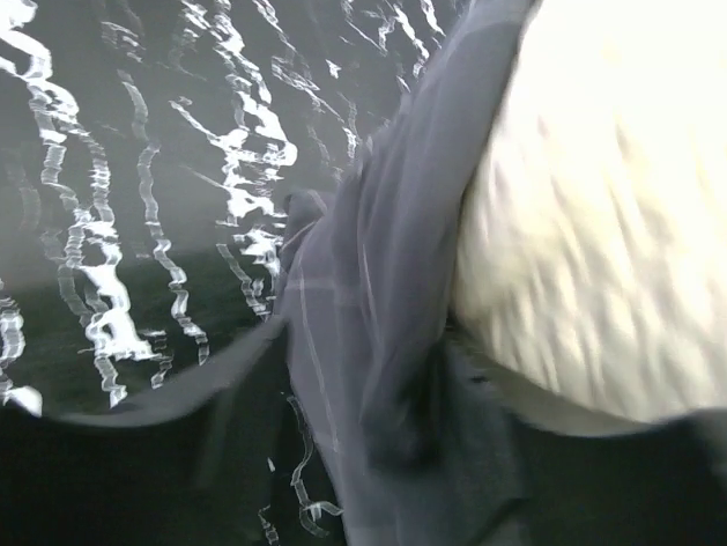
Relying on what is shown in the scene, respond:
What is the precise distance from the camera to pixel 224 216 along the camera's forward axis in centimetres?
31.0

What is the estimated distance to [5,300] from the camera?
250 mm

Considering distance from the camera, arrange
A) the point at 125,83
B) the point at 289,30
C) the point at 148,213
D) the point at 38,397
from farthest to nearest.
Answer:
the point at 289,30 → the point at 125,83 → the point at 148,213 → the point at 38,397

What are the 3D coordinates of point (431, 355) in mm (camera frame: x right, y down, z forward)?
(19, 23, 127)

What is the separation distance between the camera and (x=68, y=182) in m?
0.28

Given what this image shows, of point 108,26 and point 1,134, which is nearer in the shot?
point 1,134

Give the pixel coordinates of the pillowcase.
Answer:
(375,295)

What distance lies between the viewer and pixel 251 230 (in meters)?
0.31

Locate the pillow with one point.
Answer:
(606, 204)

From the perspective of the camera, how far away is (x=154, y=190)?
29.9 cm

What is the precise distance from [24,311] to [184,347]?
0.289 ft

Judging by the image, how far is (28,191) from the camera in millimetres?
271

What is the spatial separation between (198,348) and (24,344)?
0.299 ft

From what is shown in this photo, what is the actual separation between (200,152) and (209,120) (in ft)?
0.09

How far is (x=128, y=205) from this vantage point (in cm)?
29.0

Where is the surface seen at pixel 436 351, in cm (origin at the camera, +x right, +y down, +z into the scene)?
(2.0, 2.2, 12.6)

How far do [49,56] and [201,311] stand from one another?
0.665 ft

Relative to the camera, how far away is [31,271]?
25.9 cm

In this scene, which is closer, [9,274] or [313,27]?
[9,274]
